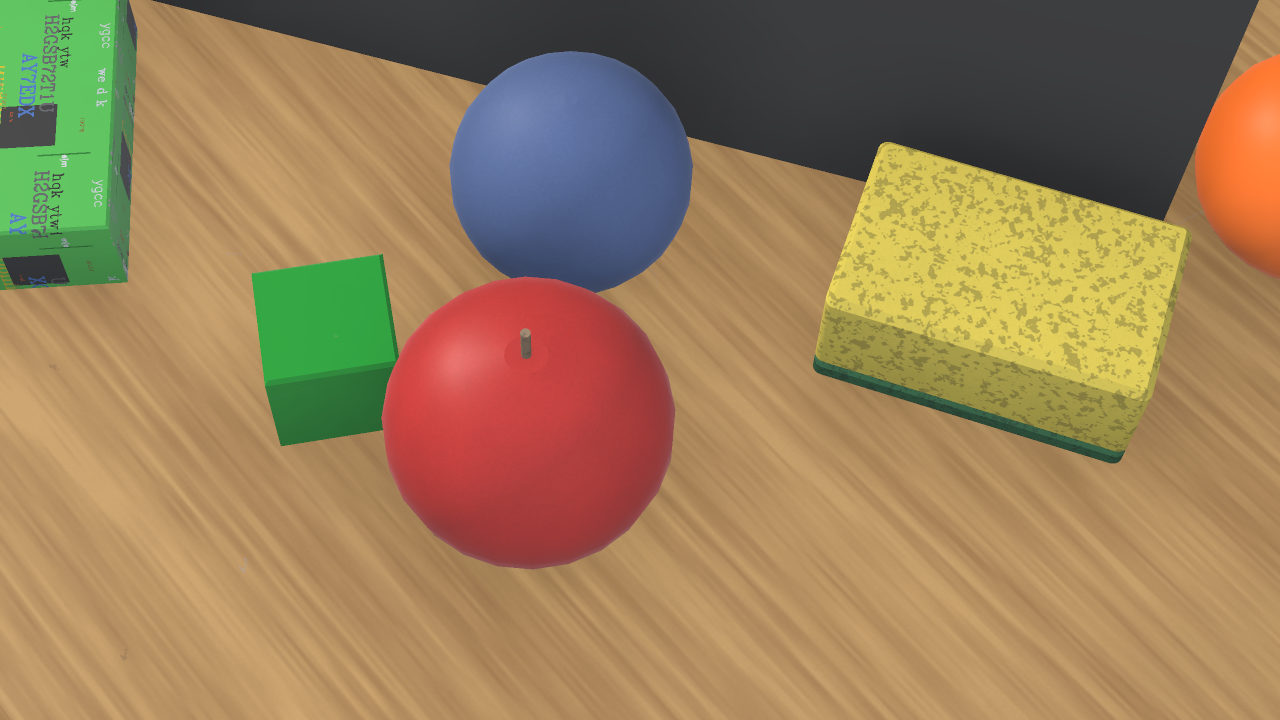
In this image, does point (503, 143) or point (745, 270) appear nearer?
point (503, 143)

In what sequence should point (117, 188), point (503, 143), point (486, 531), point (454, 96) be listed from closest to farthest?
point (486, 531) < point (503, 143) < point (117, 188) < point (454, 96)

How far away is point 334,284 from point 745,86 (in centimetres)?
13.2

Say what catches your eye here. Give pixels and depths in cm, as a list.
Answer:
- ball (571, 171): 53.9 cm

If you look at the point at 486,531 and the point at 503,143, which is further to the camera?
the point at 503,143

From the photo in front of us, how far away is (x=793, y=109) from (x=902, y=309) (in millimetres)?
79

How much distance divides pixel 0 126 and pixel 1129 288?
313 mm

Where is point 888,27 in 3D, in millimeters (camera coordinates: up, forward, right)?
(88, 554, 66)

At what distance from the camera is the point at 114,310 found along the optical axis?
0.585 meters

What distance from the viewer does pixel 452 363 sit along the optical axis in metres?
0.504

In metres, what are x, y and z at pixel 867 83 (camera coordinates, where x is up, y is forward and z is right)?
(0.077, 0.576, 0.063)

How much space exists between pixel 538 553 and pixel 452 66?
0.179 m

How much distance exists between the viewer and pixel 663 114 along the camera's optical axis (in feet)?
1.824

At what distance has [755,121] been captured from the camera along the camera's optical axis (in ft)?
1.984

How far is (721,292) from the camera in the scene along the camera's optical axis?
59.4 cm

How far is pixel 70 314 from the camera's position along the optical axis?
584 mm

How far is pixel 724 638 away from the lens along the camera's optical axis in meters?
0.540

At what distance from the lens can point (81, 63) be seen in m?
0.593
